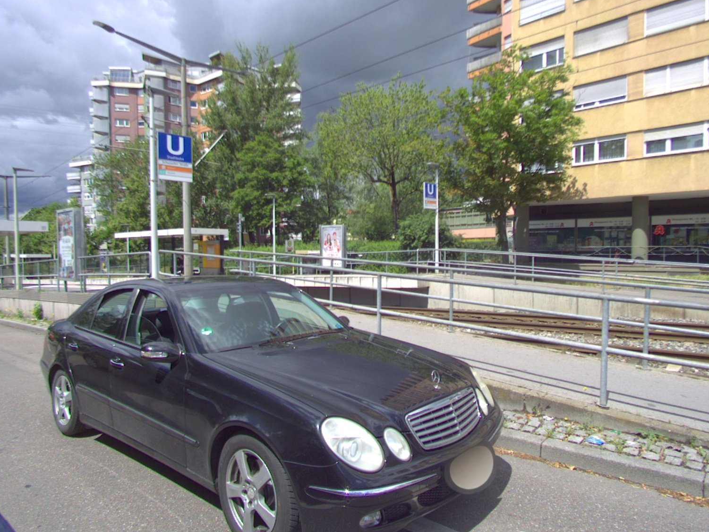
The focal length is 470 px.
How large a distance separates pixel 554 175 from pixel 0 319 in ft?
83.4

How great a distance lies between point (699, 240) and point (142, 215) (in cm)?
5168

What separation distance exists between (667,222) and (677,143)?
4885 millimetres

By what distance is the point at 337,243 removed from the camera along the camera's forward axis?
2080 cm

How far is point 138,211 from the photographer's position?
175 ft

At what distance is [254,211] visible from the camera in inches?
1880

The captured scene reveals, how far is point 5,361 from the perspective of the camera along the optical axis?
7.89m

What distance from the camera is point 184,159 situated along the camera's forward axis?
9.48 m

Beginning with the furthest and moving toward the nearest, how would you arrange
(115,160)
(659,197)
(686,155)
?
(115,160)
(659,197)
(686,155)

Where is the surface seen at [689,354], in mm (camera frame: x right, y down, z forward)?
(5043, 1287, 7213)

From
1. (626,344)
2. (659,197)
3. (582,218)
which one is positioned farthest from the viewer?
(582,218)

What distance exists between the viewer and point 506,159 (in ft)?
79.2

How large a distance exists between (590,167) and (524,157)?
4989 millimetres

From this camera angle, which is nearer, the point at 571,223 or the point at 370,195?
the point at 571,223

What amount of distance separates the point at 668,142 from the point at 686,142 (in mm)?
699

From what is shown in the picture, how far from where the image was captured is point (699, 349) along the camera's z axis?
7798 millimetres

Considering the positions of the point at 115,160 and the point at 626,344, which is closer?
the point at 626,344

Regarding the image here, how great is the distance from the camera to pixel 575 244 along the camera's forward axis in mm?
28220

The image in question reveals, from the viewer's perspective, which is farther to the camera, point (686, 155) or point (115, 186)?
point (115, 186)

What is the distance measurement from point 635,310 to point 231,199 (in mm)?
51282

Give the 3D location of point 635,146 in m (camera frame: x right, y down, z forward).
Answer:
(13.56, -5.59, 23.02)

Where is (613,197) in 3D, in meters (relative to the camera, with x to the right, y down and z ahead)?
(13.27, -3.44, 24.48)

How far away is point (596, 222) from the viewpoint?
27.4 m
